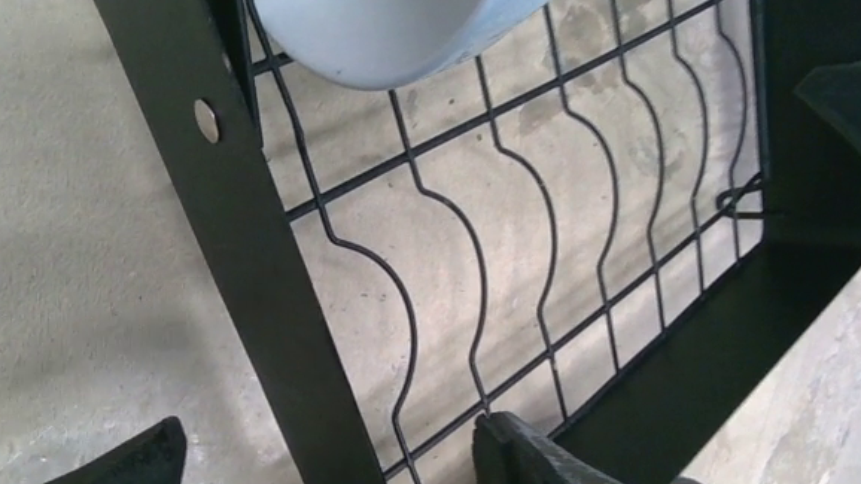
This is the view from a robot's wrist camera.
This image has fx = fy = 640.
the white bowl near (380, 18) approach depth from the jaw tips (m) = 0.043
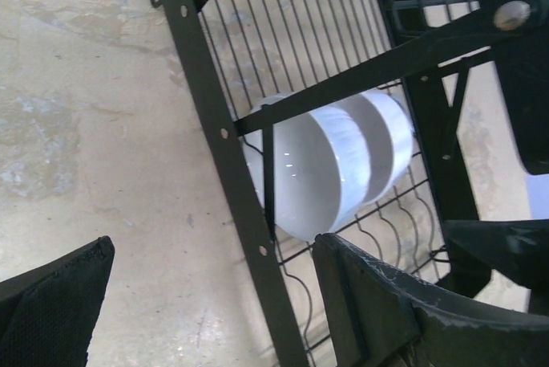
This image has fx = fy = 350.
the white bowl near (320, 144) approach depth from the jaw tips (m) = 0.092
